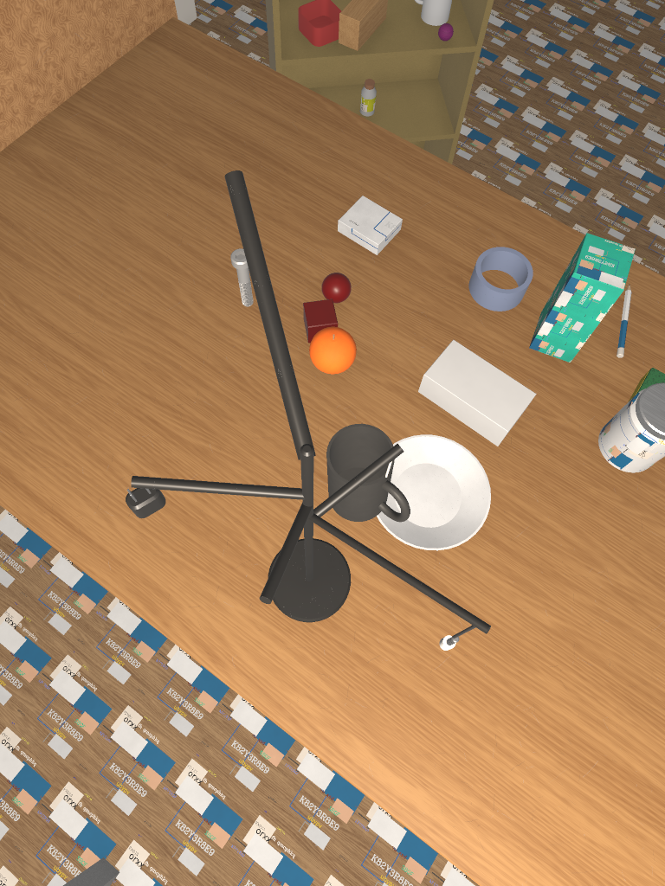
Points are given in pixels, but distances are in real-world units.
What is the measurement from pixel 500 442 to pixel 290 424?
0.56 m

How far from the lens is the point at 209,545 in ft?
2.87

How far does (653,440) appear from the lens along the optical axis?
0.84m

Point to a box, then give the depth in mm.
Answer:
[475, 392], 919 mm

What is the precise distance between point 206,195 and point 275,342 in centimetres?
79.9

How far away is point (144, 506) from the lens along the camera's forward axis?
1.728 ft

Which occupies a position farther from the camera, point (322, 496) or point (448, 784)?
point (322, 496)

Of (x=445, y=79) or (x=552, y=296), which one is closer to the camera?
(x=552, y=296)

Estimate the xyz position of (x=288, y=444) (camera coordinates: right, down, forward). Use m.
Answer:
(-0.065, 0.002, 0.938)

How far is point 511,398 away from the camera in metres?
0.92

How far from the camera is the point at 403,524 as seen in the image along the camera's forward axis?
88.6 cm

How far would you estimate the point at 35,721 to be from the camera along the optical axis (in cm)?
153.6

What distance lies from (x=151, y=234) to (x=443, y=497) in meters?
0.66

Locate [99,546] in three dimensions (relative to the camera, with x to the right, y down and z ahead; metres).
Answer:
(-0.320, 0.142, 0.871)

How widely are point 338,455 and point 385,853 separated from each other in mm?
1194

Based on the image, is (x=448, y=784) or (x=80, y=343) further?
(x=80, y=343)

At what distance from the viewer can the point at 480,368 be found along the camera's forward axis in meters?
0.94

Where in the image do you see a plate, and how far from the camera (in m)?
(437, 493), 0.911 m

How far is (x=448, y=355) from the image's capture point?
942 mm
